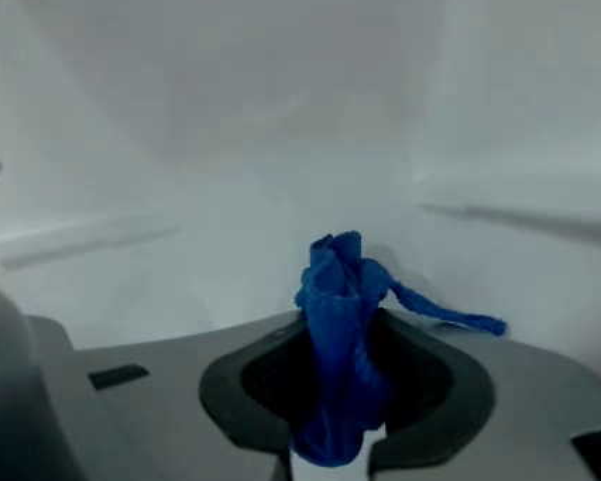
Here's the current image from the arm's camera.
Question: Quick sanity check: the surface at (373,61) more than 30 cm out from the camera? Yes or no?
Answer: No

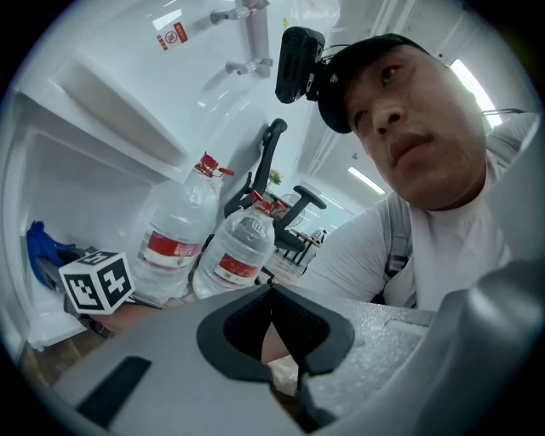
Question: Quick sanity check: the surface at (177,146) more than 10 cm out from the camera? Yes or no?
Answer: Yes

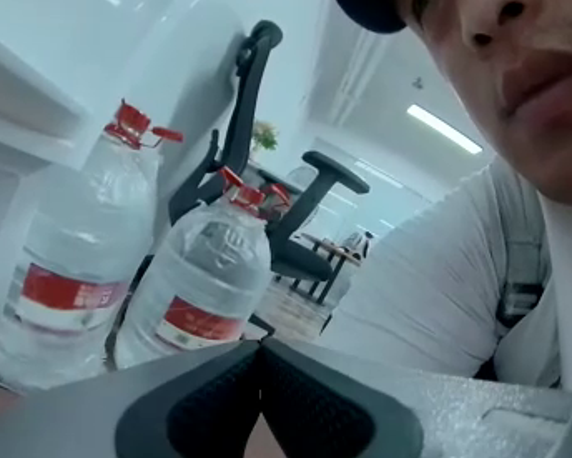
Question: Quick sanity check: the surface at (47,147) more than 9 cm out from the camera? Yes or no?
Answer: Yes

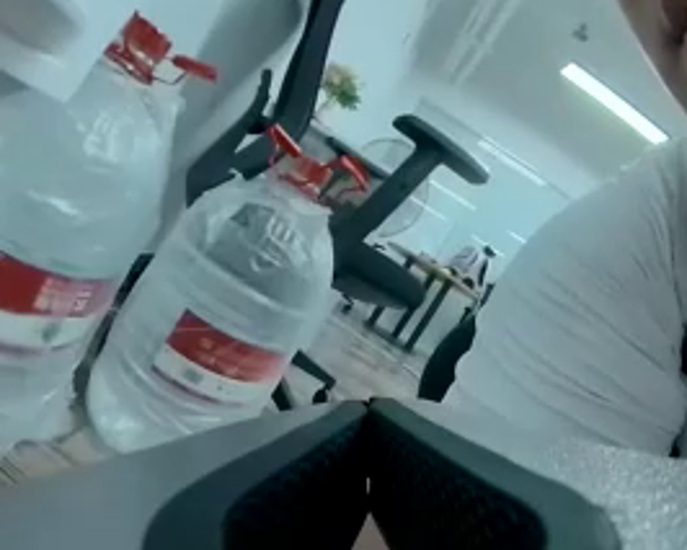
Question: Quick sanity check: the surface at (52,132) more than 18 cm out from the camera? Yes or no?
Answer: Yes

